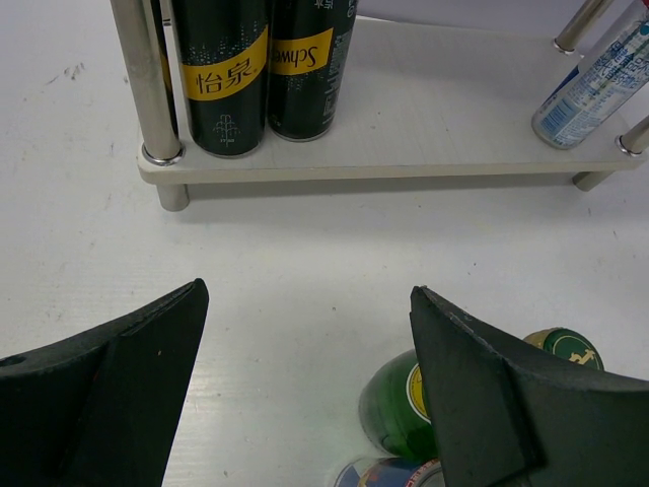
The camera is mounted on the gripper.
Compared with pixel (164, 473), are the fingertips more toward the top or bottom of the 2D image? top
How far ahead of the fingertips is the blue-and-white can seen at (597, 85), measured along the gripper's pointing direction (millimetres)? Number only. 233
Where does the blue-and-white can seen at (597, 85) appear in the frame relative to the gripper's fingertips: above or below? above
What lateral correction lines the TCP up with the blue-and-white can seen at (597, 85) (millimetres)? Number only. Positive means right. 232
